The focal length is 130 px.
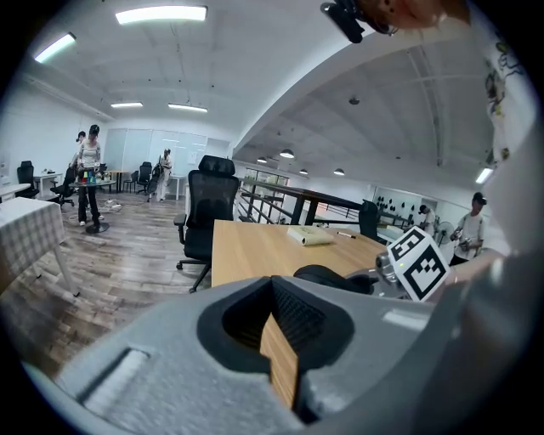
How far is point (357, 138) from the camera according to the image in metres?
3.841

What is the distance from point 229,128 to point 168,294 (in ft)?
17.845

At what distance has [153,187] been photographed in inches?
117.92

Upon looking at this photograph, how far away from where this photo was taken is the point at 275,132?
5.055 meters

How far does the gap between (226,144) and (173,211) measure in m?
3.446

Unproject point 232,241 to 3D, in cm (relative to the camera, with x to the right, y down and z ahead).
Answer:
(-15.5, 10.5, 48.6)

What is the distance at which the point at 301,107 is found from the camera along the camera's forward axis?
3184 millimetres

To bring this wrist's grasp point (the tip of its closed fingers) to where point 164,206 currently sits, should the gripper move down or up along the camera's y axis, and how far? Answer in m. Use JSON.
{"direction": "up", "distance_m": 0.296}

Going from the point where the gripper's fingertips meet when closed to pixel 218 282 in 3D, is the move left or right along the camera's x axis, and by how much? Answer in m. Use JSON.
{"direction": "left", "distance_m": 0.137}

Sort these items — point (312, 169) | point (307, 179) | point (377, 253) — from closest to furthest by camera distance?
point (377, 253)
point (312, 169)
point (307, 179)

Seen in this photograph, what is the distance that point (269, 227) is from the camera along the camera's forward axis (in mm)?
748

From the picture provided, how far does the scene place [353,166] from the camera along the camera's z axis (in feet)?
18.545

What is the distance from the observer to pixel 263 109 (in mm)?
1933

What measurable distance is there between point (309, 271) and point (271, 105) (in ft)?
7.198

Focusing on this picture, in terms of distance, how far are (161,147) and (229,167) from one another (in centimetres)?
451.3

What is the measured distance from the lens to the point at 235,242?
48.6cm

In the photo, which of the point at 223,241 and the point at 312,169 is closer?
the point at 223,241

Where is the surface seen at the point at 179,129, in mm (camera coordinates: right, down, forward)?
(-3343, -3114, 3546)

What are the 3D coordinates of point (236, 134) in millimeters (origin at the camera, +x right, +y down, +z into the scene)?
(-1406, -3232, 4558)

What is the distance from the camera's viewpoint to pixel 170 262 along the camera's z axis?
1186mm

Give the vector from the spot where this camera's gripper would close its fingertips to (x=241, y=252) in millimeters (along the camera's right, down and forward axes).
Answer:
(-111, 77, 316)

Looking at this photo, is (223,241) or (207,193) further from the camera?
(207,193)

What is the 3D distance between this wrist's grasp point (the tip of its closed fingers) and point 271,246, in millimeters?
415

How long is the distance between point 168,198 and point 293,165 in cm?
636.8

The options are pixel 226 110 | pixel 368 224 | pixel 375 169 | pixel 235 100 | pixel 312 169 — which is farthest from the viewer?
pixel 312 169

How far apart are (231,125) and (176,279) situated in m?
5.296
